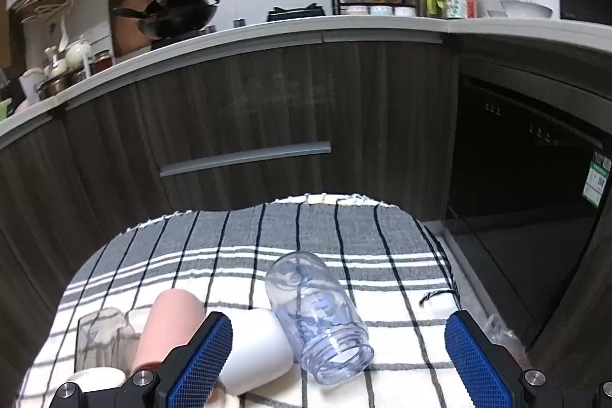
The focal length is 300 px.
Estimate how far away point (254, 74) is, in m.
0.762
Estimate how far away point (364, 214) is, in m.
0.469
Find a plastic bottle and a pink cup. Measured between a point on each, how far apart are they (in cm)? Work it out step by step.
Plastic bottle: pixel (324, 328), depth ≈ 23.3 cm
Pink cup: pixel (176, 315), depth ≈ 24.3 cm
Offset across the image ≈ 13.7 cm
Depth offset = 24.3 - 23.3 = 1.0 cm
Straight-line distance = √(offset across the image² + depth offset²) = √(13.7² + 1.0²) = 13.7 cm
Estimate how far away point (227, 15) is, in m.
1.049
